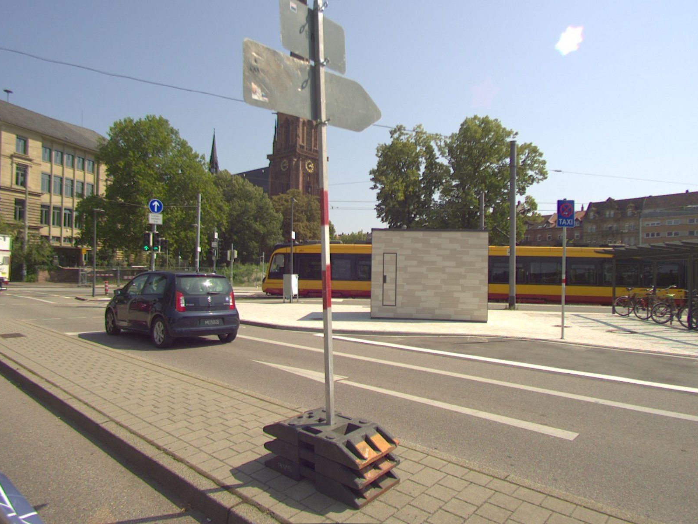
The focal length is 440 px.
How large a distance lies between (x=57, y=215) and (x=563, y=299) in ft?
218

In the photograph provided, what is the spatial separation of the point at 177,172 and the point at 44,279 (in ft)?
62.0

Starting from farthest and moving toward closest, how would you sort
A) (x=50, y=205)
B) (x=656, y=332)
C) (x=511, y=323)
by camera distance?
(x=50, y=205), (x=511, y=323), (x=656, y=332)

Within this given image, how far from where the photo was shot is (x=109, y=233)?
54125 millimetres

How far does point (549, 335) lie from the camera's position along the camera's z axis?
11.4m

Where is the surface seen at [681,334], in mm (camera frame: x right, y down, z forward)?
(9206, 1939, 12303)

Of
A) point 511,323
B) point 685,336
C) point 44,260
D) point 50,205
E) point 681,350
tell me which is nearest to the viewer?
point 681,350

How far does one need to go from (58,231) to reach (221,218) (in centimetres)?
2580

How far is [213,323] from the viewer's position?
760 centimetres

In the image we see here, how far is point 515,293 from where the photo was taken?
1856cm

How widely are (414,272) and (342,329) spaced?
3.62 meters

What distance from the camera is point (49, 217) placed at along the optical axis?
60.7 metres

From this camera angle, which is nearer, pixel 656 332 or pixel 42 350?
pixel 42 350

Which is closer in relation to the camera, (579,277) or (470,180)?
(579,277)

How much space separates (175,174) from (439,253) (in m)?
47.8

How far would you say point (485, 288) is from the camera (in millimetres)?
13737

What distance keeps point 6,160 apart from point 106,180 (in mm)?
11829

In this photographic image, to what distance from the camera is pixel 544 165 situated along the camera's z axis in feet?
167

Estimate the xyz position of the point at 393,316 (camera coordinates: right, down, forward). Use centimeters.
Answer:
(143, 169, 1398)

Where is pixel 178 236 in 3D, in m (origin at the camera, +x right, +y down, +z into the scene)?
(-21.54, -3.15, 54.48)

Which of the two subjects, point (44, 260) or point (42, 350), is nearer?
point (42, 350)

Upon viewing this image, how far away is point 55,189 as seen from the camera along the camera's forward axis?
6137 cm

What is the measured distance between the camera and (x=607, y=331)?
1320 cm
